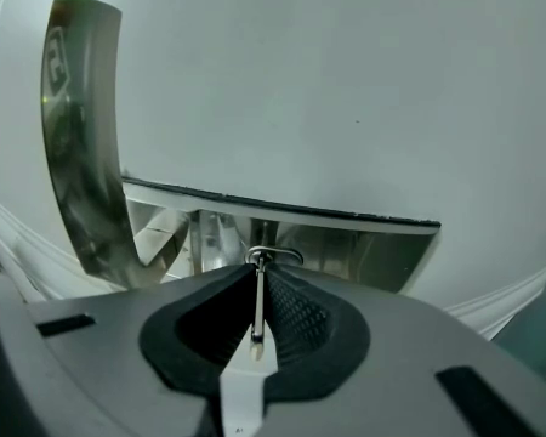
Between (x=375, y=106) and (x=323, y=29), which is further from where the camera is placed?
(x=375, y=106)

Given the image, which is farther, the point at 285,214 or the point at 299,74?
the point at 285,214

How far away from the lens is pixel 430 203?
11.5 cm

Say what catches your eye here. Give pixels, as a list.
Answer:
- small ring (276, 256)
- key (259, 307)
- plate (80, 151)

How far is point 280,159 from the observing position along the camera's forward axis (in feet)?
0.330

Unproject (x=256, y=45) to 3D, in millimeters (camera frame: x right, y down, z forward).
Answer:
(-8, -88, 67)

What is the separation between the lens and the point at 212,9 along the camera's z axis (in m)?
0.055

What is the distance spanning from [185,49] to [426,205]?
7.54 inches

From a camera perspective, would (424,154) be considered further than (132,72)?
Yes

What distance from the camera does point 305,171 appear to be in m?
0.104

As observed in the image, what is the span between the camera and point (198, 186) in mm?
109

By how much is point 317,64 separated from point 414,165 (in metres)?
0.089

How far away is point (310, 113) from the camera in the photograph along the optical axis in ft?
0.285

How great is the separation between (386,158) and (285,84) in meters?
0.075

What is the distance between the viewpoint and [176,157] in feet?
0.327

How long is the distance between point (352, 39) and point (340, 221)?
0.354 ft

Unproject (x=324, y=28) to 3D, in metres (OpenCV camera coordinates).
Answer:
(0.029, -0.096, 0.062)

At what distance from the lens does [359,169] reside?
0.103 m
